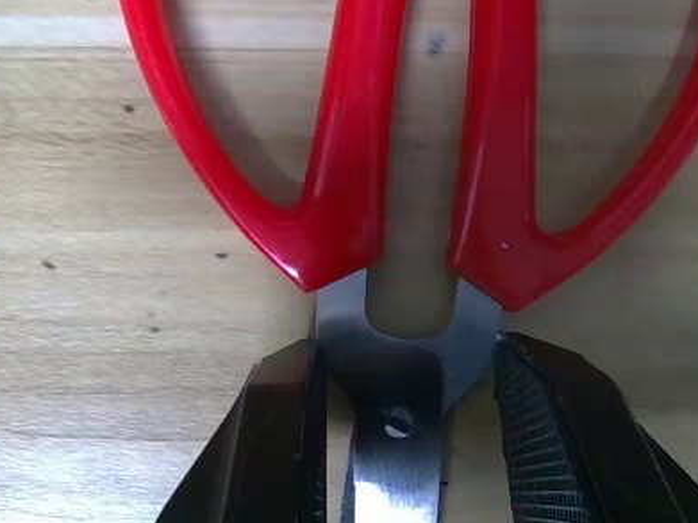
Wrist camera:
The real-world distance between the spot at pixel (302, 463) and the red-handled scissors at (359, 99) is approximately 2 inches.
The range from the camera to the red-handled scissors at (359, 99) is 4 inches.
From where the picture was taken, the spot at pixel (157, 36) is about 4 inches away.
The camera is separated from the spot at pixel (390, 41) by 4 inches.
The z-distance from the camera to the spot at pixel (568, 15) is 4 inches.
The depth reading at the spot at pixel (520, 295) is 4 inches.
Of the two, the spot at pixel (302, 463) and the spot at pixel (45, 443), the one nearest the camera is the spot at pixel (302, 463).
